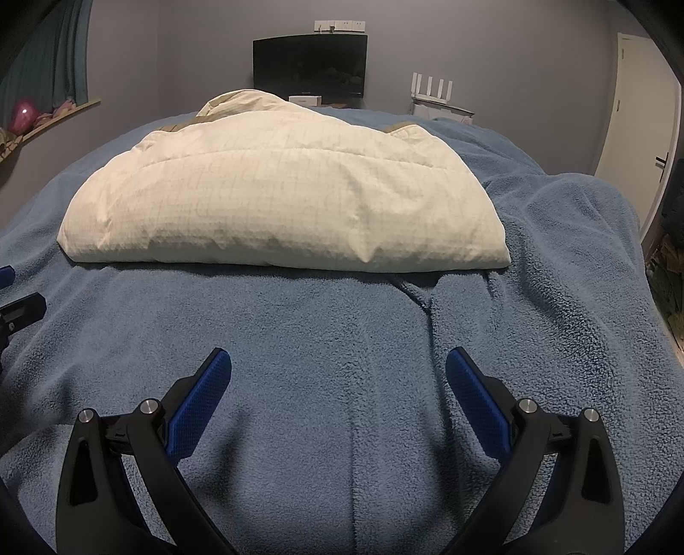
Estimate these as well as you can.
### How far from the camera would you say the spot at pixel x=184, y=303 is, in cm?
19.1 cm

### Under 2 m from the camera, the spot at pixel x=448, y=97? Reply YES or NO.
YES

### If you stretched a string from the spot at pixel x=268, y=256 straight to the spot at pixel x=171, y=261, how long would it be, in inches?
4.1 in

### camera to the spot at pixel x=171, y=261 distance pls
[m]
0.213 m

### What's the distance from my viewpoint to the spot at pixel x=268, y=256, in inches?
8.2 in

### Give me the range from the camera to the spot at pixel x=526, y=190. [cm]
30.0 cm

